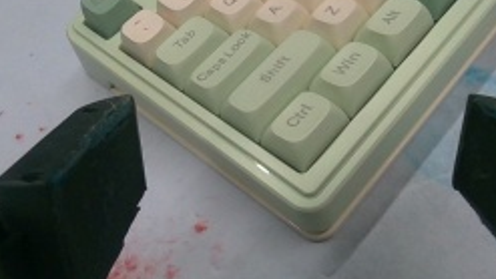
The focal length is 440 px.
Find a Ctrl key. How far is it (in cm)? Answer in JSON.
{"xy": [310, 121], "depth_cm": 12.8}
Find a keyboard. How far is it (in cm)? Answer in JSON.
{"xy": [294, 27], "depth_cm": 15.3}
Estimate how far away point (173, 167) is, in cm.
16.9
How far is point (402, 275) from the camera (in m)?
0.127
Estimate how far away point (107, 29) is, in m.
0.173
